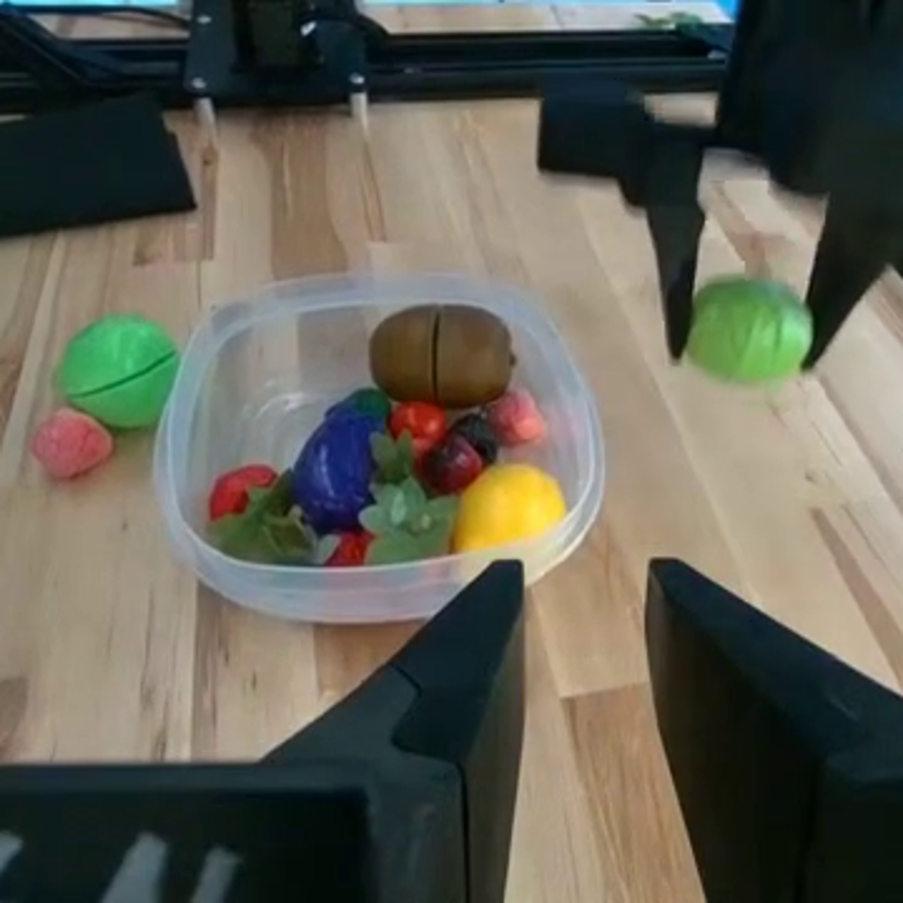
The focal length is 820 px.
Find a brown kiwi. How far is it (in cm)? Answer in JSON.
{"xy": [440, 347], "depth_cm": 35.9}
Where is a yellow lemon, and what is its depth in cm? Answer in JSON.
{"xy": [512, 502], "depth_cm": 30.4}
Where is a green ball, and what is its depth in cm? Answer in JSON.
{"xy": [116, 367], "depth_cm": 34.4}
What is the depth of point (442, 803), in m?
0.052
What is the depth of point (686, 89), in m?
0.645
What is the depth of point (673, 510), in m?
0.369
